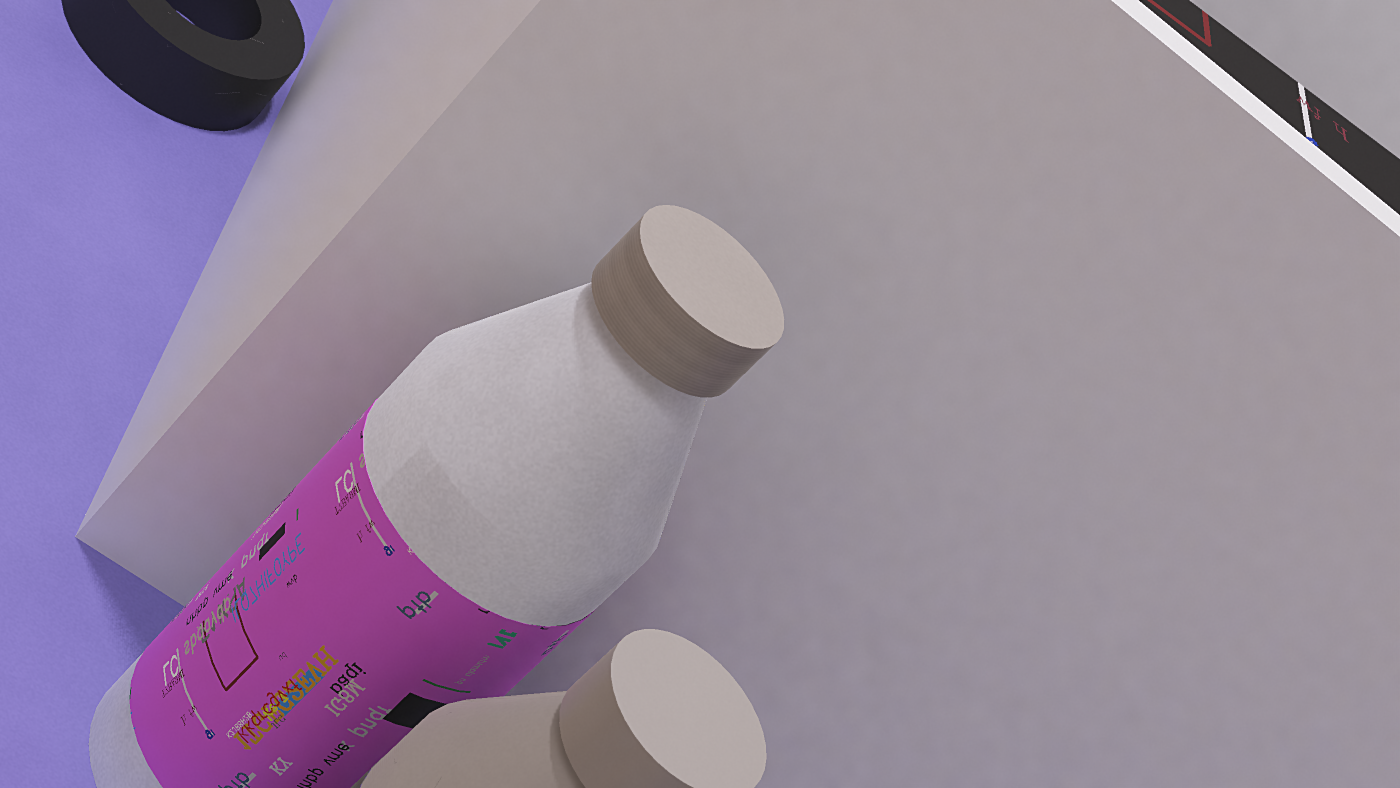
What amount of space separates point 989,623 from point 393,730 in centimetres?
12.3

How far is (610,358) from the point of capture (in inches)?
16.75

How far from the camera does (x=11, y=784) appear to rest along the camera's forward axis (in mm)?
473

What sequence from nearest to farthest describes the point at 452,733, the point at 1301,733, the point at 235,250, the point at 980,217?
the point at 452,733
the point at 980,217
the point at 1301,733
the point at 235,250

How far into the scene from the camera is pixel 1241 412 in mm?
478

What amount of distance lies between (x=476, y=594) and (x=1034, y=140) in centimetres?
12.2

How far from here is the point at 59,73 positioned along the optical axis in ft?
2.023

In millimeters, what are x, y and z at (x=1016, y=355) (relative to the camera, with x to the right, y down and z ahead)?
(57, -7, 476)

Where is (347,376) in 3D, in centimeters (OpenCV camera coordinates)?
(-6.6, -0.3, 49.4)

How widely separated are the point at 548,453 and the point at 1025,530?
0.113 m

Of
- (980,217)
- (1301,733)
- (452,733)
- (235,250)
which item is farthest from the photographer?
(235,250)

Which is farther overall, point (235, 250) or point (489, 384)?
point (235, 250)

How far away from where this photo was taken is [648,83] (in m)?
0.452

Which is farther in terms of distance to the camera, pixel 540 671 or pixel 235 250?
pixel 235 250

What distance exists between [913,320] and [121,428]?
179 millimetres

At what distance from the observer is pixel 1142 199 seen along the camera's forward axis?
45.5 cm

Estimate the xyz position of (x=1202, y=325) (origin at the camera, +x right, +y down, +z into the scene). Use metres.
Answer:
(0.089, -0.012, 0.468)

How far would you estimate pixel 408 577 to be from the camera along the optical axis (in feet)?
1.439

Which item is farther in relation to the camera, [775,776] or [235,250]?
[235,250]

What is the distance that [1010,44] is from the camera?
1.446 ft

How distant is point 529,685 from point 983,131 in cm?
15.7

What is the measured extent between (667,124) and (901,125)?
0.133 feet

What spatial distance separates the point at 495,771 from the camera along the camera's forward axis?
40.0cm
